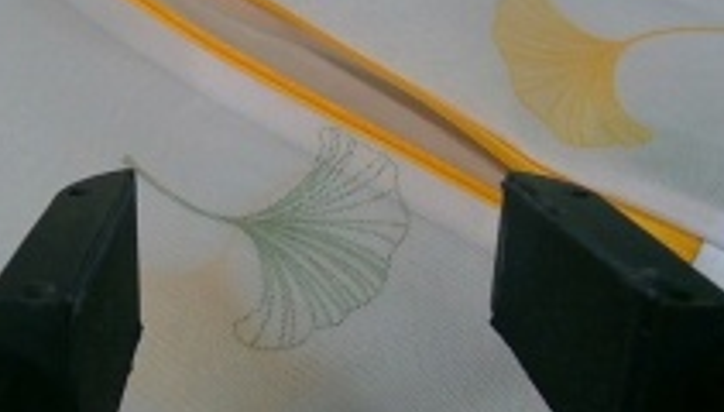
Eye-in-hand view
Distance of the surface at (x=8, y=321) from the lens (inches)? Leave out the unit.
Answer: 2.6
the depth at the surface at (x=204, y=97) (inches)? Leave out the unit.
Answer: 6.9
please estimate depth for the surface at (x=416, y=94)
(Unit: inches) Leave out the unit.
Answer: 6.9
